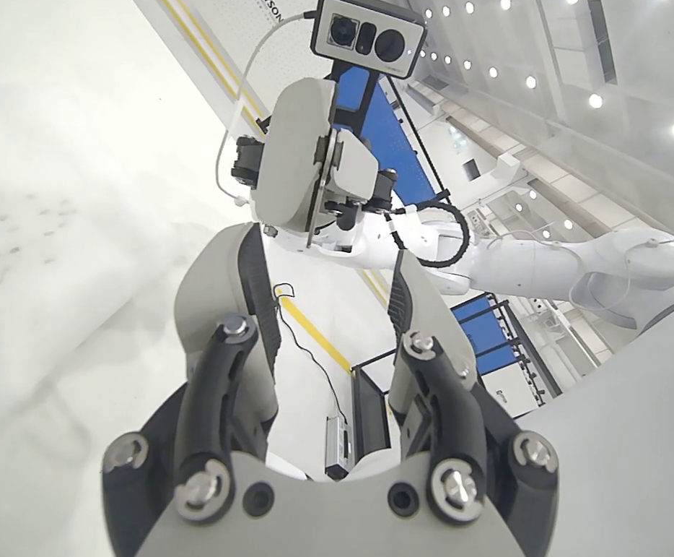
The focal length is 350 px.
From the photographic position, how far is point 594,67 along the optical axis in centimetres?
426.5

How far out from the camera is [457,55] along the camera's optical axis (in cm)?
625.6

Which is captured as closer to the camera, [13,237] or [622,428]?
[13,237]

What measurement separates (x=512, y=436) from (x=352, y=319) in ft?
9.252

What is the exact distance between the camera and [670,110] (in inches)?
143.98

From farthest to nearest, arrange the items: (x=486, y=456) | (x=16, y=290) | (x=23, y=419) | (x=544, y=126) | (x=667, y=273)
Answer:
(x=544, y=126)
(x=667, y=273)
(x=16, y=290)
(x=23, y=419)
(x=486, y=456)

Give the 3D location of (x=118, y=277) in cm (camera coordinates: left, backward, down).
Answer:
(18.9, -29.4, 0.0)

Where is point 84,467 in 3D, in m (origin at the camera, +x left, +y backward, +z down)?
(0.160, -0.215, 0.120)

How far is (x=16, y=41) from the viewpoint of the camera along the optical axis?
10.90 inches

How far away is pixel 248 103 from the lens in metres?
2.770

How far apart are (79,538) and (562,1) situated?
20.328ft

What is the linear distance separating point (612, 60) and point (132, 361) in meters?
5.891

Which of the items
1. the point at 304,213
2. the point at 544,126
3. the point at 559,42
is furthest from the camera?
the point at 544,126

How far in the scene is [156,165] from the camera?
40.2cm

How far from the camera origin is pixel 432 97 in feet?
21.101

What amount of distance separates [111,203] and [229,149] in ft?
1.122

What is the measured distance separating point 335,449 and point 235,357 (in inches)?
71.63

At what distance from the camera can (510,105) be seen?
5983 millimetres

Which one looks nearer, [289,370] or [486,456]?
[486,456]

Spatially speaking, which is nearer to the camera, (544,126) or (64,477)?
(64,477)

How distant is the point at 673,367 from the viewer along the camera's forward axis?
1.075 feet

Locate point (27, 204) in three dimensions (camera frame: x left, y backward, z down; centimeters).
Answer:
(22.8, -24.1, -5.4)

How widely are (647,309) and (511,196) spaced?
6.564 m
